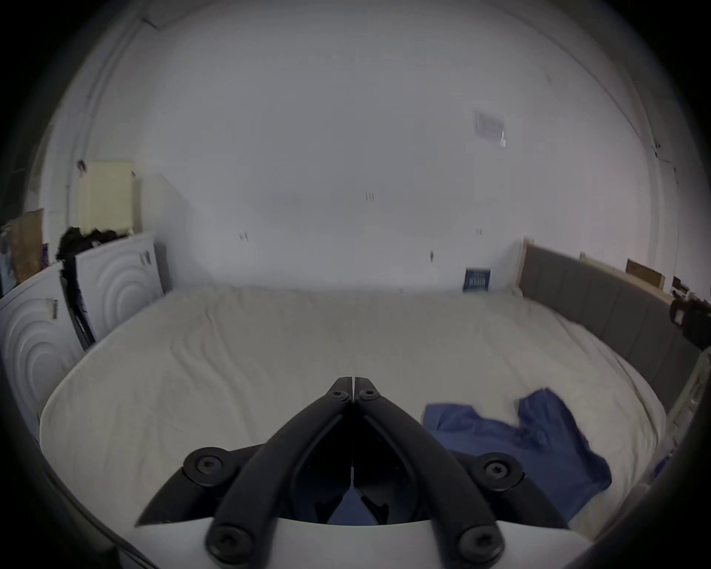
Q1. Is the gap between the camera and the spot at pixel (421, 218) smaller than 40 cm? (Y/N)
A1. N.

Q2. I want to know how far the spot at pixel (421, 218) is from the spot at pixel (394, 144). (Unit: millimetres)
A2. Looks like 389 mm.

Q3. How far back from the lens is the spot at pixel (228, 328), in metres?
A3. Roughly 0.606 m.

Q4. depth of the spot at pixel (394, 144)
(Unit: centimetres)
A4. That's 85.9 cm.

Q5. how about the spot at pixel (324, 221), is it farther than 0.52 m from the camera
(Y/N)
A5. Y.

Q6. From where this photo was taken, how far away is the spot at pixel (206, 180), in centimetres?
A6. Looks like 87.4 cm.

